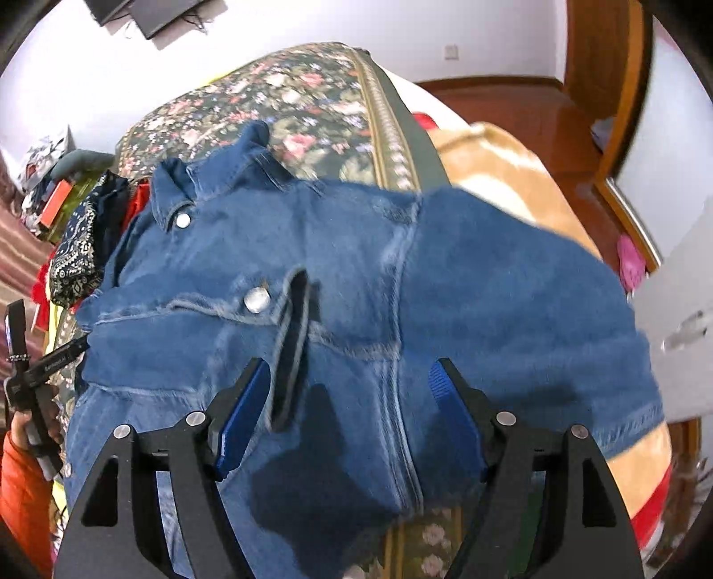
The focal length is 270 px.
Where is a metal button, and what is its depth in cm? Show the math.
Location: (256, 299)
Edge pixels: (245, 307), (269, 293)
Span in pixels = √((269 - 245)² + (307 - 293)²) = 28 px
Physical span ≈ 1.7 cm
Depth = focal length × physical span / span in pixels = 270 × 1.7 / 28 = 16.4 cm
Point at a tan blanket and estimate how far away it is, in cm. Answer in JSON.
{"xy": [504, 178], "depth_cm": 19.0}
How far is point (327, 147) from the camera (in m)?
0.284
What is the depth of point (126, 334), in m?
0.195
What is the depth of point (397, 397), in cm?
12.8
